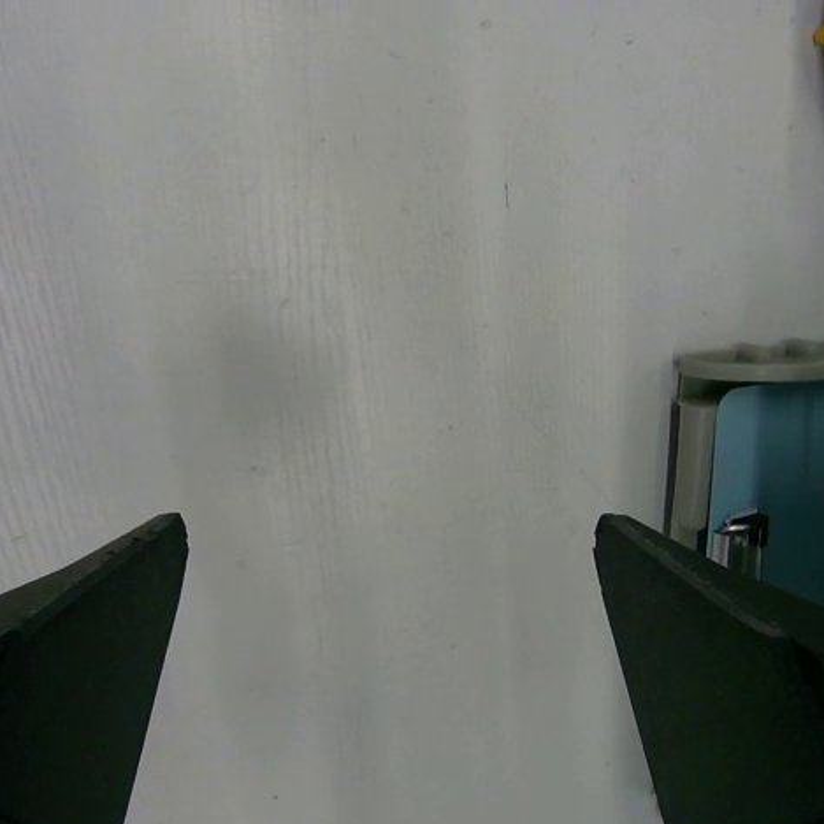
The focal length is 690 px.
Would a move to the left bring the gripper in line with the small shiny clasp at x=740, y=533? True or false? False.
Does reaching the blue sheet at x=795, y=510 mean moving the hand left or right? Right.
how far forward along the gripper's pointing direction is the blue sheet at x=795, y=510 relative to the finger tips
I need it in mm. 105 mm.
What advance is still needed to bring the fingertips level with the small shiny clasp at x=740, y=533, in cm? 9.1 cm.
